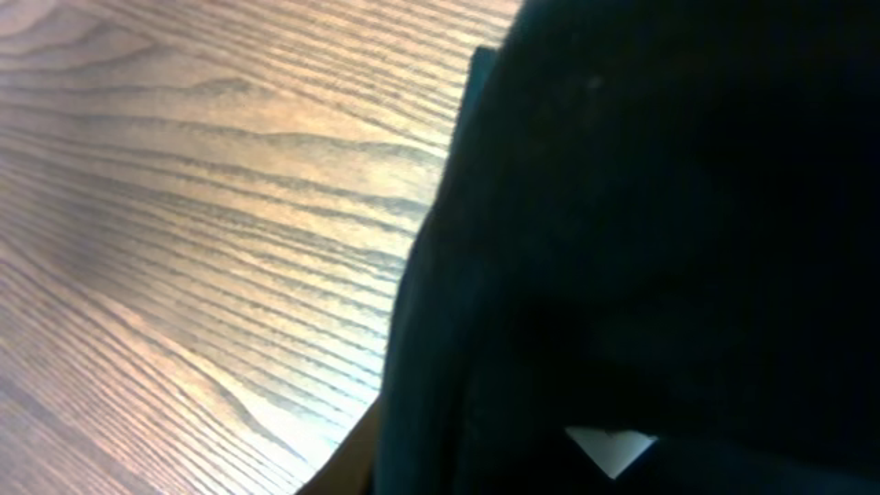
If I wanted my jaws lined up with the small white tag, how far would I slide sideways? 5.4 cm right
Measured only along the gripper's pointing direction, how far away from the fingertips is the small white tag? about 2.6 cm
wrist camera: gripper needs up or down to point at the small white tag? down
